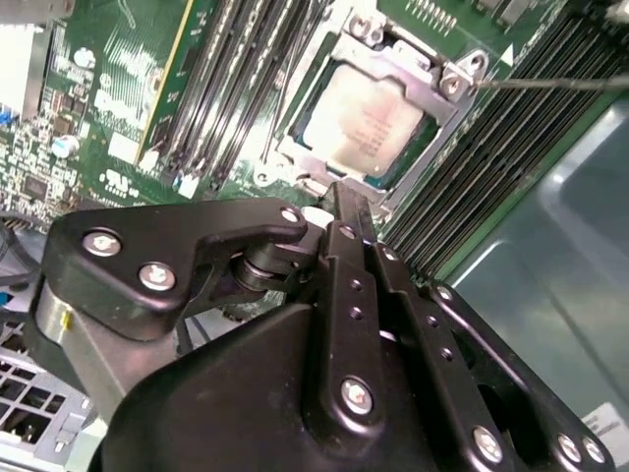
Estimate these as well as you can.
1. The square metal-framed processor socket at (447, 79) is how far from the camera, in centimeters? Round it. Just the number.
17
2. quick q: the cpu at (368, 123) under 30 centimetres from the cam?
yes
3. Say the depth of the spot at (165, 304). (Unit: centimeters) Round it. Just the number.
7
